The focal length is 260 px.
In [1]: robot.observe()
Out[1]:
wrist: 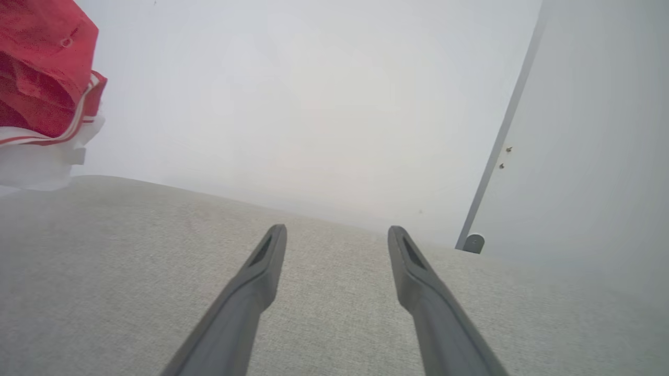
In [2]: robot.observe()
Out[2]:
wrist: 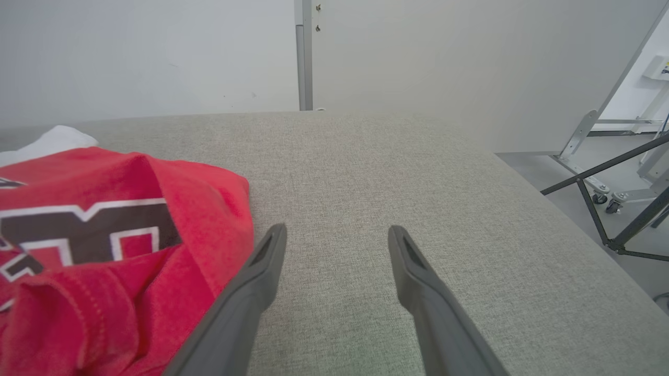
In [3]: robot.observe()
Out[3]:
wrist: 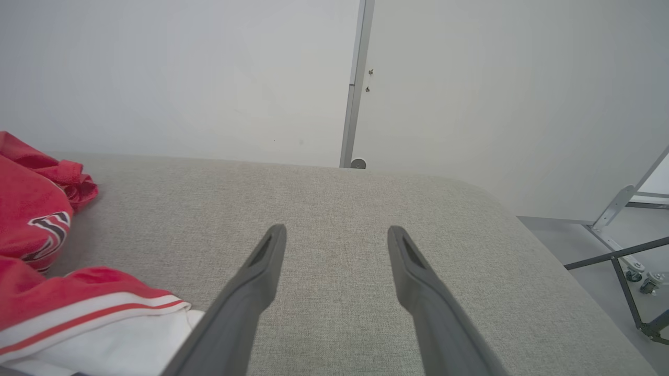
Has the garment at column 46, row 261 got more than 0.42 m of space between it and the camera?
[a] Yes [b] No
b
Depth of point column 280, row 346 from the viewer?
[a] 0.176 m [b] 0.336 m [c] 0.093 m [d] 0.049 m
a
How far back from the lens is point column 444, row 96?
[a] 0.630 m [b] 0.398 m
a
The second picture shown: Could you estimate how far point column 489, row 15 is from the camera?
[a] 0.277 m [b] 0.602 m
b
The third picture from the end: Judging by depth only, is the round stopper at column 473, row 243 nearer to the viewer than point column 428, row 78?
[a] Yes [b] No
b
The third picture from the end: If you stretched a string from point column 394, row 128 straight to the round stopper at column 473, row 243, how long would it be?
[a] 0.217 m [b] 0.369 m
b
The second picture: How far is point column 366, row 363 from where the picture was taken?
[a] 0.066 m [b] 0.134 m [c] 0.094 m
b
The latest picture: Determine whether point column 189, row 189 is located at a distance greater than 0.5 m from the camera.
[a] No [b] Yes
a
